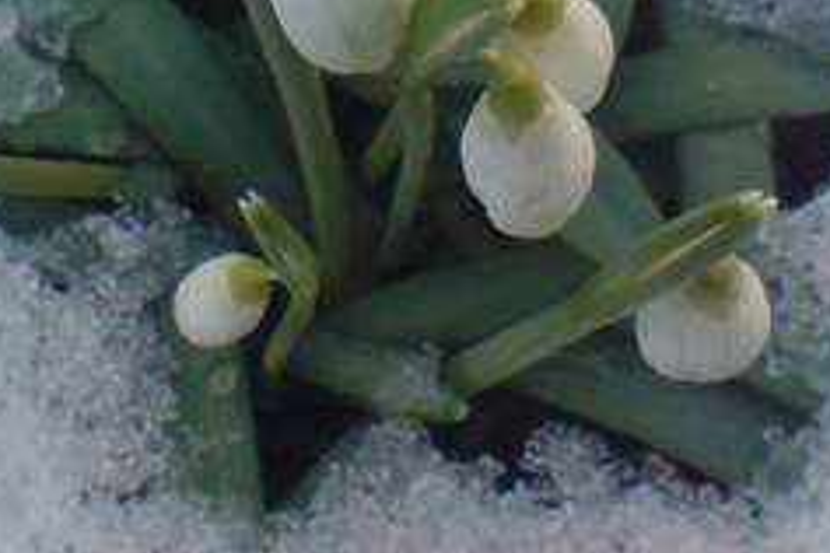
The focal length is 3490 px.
Can you tell how far the green leaf at x=614, y=288 is from the camera? Round it. Tell me briefly.
About 31 cm.
